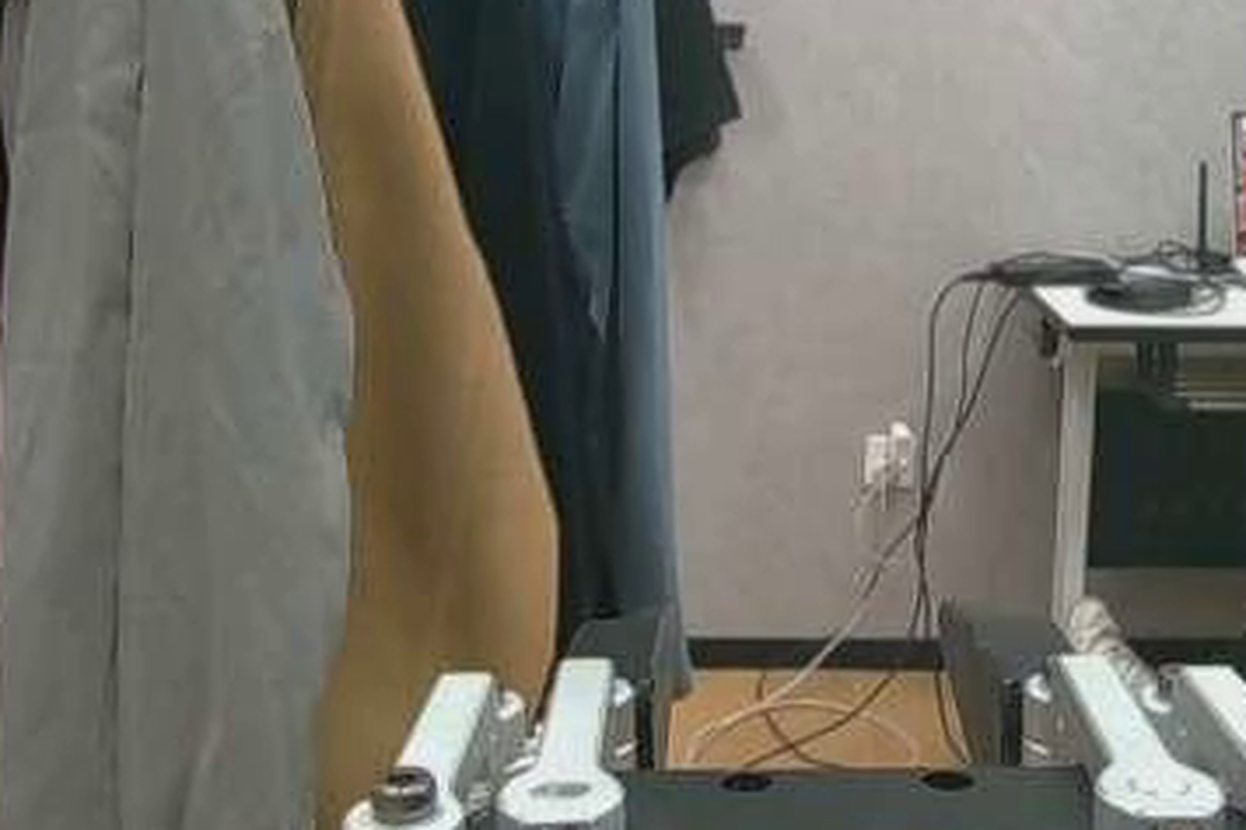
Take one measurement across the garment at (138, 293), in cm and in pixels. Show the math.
True span ≈ 16.8 cm
Edges: (0, 303), (342, 280)
Span in the image = √((342 − 0)² + (303 − 280)²) = 343 px
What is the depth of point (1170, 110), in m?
2.254
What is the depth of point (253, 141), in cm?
57.8
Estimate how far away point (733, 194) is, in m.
2.285
